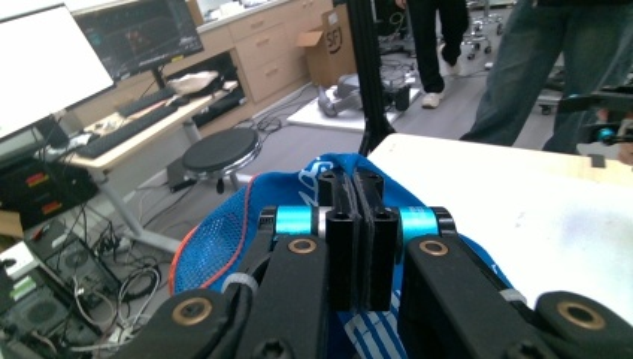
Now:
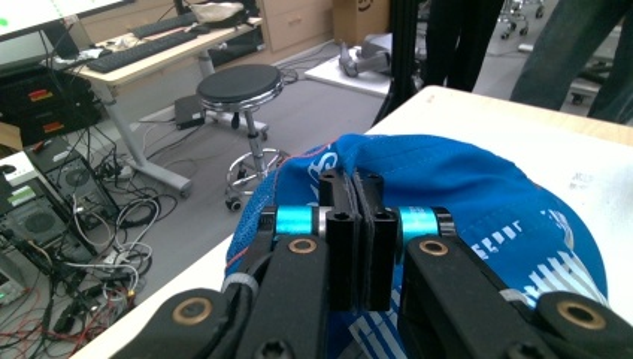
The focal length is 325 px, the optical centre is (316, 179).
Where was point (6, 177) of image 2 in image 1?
[7, 271]
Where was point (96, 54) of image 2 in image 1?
[85, 140]
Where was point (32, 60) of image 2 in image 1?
[27, 148]
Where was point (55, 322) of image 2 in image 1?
out of view
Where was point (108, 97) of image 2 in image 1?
[100, 177]
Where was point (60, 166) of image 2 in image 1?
[59, 251]
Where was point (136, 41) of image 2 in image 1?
[122, 120]
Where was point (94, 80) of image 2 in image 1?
[84, 166]
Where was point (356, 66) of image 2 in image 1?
[333, 107]
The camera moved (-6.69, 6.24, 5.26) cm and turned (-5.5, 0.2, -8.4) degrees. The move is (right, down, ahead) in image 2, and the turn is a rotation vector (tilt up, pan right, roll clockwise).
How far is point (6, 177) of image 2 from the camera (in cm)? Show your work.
Same point in image 1: (7, 271)
Lens distortion: small
Corrected for the turn = (7, 271) rotated by (5.5, -0.2, 8.4) degrees = (2, 193)
Shift in y = 193 − 177 = 16 px
Pixels from centre = 193 − 179 = 14 px
Depth = (focal length × move down − pixels from centre × move ahead) / shift = (325 × 6.24 − 14 × 5.26) / 16 = (2028 − 73.64) / 16 = 1954.36 / 16 = 122.1 cm
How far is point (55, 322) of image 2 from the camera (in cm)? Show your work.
Same point in image 1: out of view, so can't triangulate
Depth ≈ 112.7 cm
